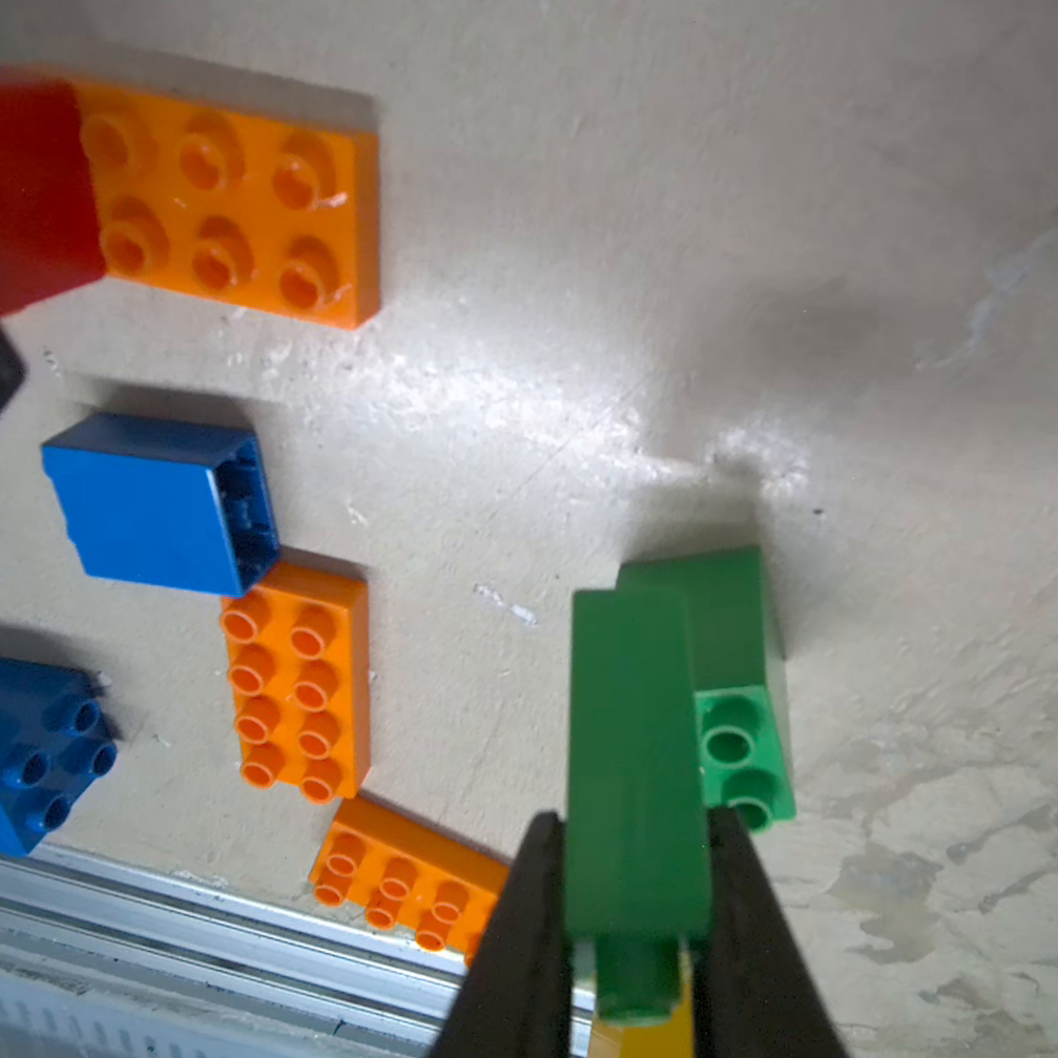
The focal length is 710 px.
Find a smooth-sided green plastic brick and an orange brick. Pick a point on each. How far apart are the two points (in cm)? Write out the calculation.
Smooth-sided green plastic brick: at (639, 865), depth ≈ 7.5 cm
Orange brick: at (296, 628), depth ≈ 16.1 cm
Difference across the image ≈ 7.7 cm
Depth difference = 16.1 - 7.5 = 8.6 cm
Distance = √(difference across the image² + depth difference²) = √(7.7² + 8.6²) = 11.5 cm
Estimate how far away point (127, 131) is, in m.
0.118
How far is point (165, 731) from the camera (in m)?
0.205
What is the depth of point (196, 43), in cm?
12.4
